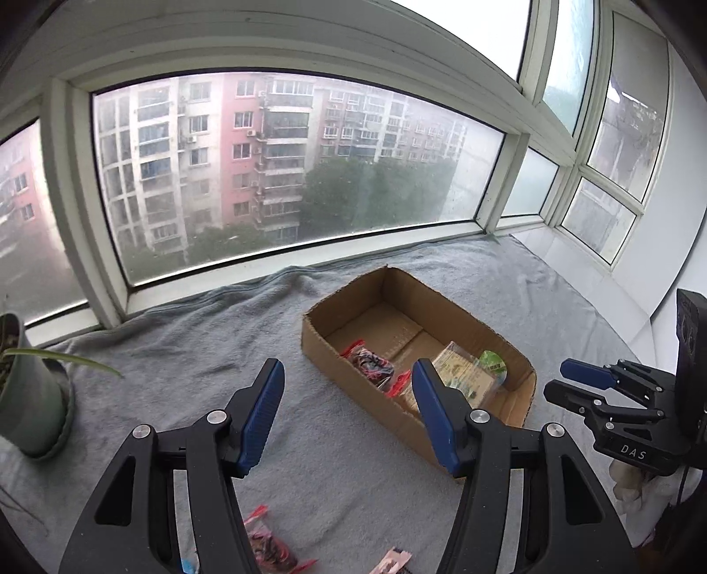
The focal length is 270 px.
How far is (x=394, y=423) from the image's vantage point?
0.244m

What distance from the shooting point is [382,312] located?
1.294 feet

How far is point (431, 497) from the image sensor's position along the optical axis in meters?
0.208

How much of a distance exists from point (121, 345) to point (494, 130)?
2.811 feet

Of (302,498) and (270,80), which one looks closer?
(302,498)

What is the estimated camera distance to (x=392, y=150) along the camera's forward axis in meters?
0.427

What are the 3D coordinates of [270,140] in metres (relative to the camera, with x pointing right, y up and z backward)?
(-0.104, 0.205, -0.310)

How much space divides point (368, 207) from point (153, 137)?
14.93 inches

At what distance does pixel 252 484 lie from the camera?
196 mm

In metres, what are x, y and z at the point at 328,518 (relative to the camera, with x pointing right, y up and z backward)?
(-0.018, -0.203, -0.184)

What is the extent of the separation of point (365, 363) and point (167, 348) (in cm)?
24.3

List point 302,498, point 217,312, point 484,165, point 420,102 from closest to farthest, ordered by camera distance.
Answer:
point 302,498
point 217,312
point 420,102
point 484,165

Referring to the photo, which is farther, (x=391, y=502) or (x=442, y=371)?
(x=442, y=371)

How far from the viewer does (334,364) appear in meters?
0.269

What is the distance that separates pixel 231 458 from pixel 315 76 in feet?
1.283

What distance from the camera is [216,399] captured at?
252 mm

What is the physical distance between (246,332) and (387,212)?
353 millimetres

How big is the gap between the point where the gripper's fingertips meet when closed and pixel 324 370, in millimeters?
178

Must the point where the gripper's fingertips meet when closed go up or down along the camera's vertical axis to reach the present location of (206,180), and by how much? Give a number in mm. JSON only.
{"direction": "up", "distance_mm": 182}

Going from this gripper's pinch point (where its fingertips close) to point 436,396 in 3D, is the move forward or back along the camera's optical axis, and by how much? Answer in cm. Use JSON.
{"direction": "back", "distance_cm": 4.4}

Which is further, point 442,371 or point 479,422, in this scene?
point 442,371

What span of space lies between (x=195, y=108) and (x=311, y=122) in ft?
0.532

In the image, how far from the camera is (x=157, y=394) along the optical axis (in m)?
0.235

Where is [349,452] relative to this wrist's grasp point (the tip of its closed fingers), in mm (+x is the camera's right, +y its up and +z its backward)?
(2, -124, -109)

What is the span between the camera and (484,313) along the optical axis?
17.36 inches

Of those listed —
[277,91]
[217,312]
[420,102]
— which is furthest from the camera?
[420,102]

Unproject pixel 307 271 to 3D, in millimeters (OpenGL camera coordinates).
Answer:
(-64, 36, -422)
